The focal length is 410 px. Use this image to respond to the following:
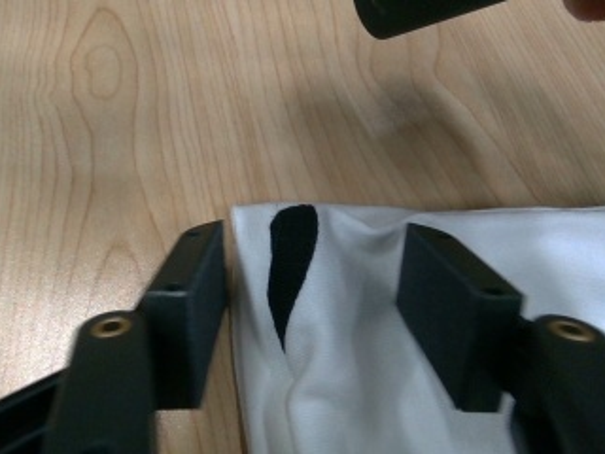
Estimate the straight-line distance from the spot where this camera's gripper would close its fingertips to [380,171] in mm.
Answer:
40

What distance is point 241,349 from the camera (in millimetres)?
87

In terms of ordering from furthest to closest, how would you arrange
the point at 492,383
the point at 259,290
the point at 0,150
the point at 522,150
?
the point at 522,150, the point at 0,150, the point at 259,290, the point at 492,383

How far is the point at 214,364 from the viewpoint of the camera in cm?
9.4

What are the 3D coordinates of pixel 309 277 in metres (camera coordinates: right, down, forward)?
(0.001, 0.012, 0.095)

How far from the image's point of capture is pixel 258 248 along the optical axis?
0.315ft

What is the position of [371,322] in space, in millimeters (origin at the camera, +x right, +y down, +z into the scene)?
(15, 21, 93)

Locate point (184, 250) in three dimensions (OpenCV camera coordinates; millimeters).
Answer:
(-24, 5, 80)

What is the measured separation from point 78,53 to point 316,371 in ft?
0.437

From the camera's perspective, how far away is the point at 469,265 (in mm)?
76

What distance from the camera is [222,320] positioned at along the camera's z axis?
0.293ft

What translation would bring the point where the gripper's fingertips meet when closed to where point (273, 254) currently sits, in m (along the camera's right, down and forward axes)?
(-0.008, 0.000, -0.017)

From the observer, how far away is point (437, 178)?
137 mm

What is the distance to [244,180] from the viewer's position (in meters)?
0.126

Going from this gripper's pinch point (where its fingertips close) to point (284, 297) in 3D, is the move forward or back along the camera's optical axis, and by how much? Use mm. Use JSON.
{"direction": "back", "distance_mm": 21}

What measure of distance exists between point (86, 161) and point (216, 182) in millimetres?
40

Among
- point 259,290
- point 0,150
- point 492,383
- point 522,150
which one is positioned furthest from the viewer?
point 522,150

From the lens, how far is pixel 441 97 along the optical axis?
0.153m

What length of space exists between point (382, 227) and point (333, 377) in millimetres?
39

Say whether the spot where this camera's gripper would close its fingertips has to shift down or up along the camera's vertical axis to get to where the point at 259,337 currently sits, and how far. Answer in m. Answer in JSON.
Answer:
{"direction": "down", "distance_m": 0.017}

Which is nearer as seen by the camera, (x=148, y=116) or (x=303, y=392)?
(x=303, y=392)

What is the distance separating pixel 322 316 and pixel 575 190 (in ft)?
0.347

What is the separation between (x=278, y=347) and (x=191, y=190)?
0.057 metres

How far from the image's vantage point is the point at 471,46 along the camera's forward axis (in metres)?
0.168

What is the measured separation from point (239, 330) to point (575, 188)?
4.85 inches

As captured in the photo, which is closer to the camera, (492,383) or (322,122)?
(492,383)
